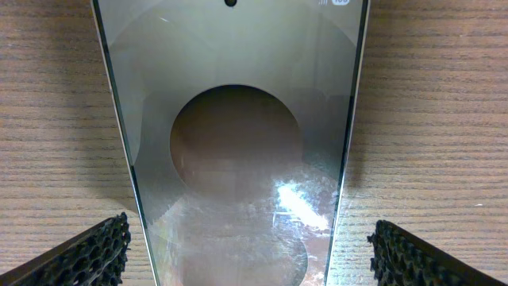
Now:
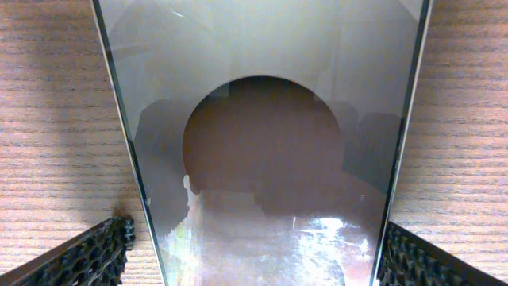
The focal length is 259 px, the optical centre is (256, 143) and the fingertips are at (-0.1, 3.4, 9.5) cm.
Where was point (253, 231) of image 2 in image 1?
[230, 214]
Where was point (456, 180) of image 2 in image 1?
[396, 171]
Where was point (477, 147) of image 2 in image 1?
[411, 144]
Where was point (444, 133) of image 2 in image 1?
[386, 133]
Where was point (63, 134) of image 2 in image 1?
[62, 130]
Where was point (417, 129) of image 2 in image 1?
[363, 129]
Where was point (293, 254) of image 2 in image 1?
[263, 234]
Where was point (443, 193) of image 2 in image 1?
[387, 182]
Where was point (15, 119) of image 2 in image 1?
[19, 116]
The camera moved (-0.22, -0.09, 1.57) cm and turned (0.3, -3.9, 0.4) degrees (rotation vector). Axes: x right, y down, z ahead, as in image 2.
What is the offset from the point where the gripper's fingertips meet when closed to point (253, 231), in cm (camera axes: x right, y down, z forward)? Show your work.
Same point in image 1: (230, 214)
Lens distortion: small
Without the rotation = (230, 214) rotated by (-0.3, 3.9, -0.4) degrees = (248, 215)
Disparity in y = 215 - 231 = -16 px
Pixels from centre = 215 - 143 = 72 px
Depth = (focal length * move down - pixels from centre * move ahead) / disparity = (259 * (-0.09) - 72 * 1.57) / (-16) = (-23.31 - 113.04) / (-16) = -136.35 / (-16) = 8.5 cm
Right of the camera = (x - centre x) * depth / focal length = (253 - 256) * 8.5 / 259 = -0.1 cm
Down from the camera = (y - centre y) * depth / focal length = (231 - 143) * 8.5 / 259 = 2.9 cm
Offset = (right, down, depth) - fingertips = (-0.1, 2.9, 8.5) - (-0.1, 3.4, 9.5) = (0.0, -0.5, -1.0) cm
If I closed now, would that point be between the fingertips? yes
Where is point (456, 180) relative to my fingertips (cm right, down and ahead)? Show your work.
Same point in image 1: (396, 171)
Lens distortion: small
Without the rotation = (396, 171) rotated by (-0.3, 3.9, -0.4) degrees = (420, 172)
Disparity in x = 420 - 456 = -36 px
Pixels from centre = 420 - 256 = 164 px
Depth = (focal length * move right - pixels from centre * move ahead) / disparity = (259 * (-0.22) - 164 * 1.57) / (-36) = (-56.98 - 257.48) / (-36) = -314.46 / (-36) = 8.7 cm
Right of the camera = (x - centre x) * depth / focal length = (456 - 256) * 8.7 / 259 = 6.7 cm
Down from the camera = (y - centre y) * depth / focal length = (180 - 143) * 8.7 / 259 = 1.2 cm
Offset = (right, down, depth) - fingertips = (6.7, 1.2, 8.7) - (-0.1, 3.4, 9.5) = (6.8, -2.2, -0.8) cm
If I closed now, would that point be between the fingertips? no
